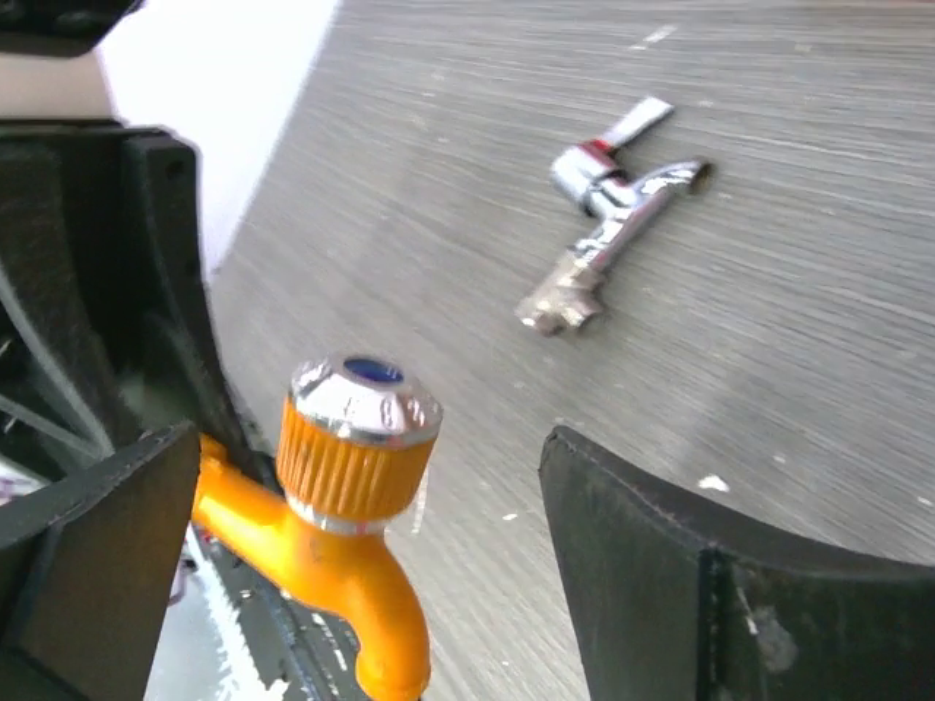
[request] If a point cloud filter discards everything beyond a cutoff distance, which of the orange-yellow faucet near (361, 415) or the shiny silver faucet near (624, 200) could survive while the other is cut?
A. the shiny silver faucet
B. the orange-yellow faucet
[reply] B. the orange-yellow faucet
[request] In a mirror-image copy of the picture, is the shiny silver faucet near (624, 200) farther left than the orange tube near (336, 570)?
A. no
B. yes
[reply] B. yes
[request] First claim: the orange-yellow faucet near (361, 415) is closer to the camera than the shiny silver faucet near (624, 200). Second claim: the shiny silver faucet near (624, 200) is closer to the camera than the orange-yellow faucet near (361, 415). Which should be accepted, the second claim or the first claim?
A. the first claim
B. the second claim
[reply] A. the first claim
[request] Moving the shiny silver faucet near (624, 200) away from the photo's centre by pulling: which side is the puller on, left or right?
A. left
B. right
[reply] B. right
